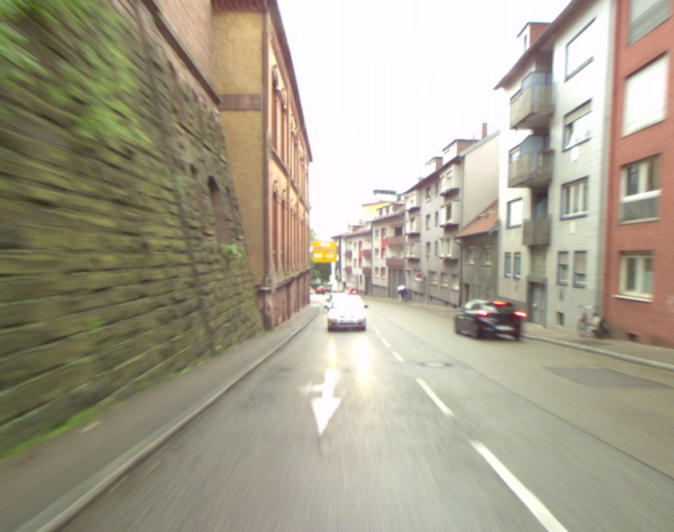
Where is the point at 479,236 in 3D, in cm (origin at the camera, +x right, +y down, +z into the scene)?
(939, -190, 3446)

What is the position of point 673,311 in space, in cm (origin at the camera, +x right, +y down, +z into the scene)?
(907, 126, 1386)

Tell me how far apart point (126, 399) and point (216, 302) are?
6700mm

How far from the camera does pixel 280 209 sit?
24780 mm

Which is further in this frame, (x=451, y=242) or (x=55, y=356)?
(x=451, y=242)

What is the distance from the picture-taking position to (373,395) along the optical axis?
8728 mm

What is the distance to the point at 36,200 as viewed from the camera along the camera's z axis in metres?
6.27

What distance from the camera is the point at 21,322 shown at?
550cm

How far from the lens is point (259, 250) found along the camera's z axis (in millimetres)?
20656

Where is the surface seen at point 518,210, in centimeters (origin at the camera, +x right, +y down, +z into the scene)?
(1008, -300, 2913)

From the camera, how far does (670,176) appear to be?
1427cm

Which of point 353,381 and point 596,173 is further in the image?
point 596,173

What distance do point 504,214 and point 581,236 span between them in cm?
992

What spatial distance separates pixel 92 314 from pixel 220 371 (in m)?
4.33

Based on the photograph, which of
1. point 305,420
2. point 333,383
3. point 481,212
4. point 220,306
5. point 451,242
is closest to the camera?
point 305,420

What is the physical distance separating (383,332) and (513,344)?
20.0 ft

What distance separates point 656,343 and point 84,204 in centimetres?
1487

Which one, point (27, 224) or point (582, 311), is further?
point (582, 311)

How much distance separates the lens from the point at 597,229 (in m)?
18.3

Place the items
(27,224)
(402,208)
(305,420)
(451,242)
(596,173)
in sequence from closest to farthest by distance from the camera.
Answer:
(27,224) → (305,420) → (596,173) → (451,242) → (402,208)

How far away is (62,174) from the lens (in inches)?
281

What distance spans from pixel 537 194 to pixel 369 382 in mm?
18179

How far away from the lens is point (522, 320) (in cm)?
1673
